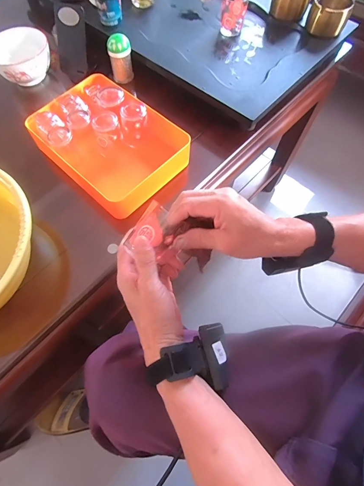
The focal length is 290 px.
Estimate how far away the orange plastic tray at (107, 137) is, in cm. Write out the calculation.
Opposite edges: (60, 94), (162, 188)
Actual size ≈ 27.3 cm
Apparent size = √((162 − 60)² + (188 − 94)²) = 139 px
Distance from the camera = focal length × actual size ÷ apparent size = 290 × 27.3 ÷ 139 = 57.0 cm
